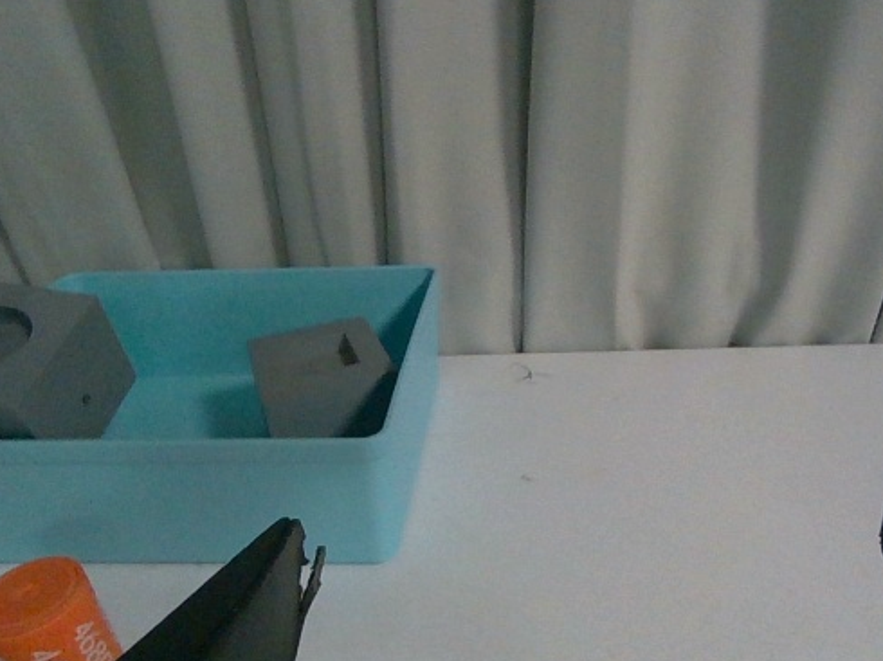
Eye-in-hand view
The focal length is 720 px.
### If someone wants to set a spoon beside the orange cylinder at pixel 47,634 on the same side as the gripper, which side, left or right, in the camera's view should they use? Format: JSON
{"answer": "right"}

### If the image gets a direction arrow showing which way the orange cylinder at pixel 47,634 must move to reach the gripper, does it point right or left? Format: JSON
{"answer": "right"}

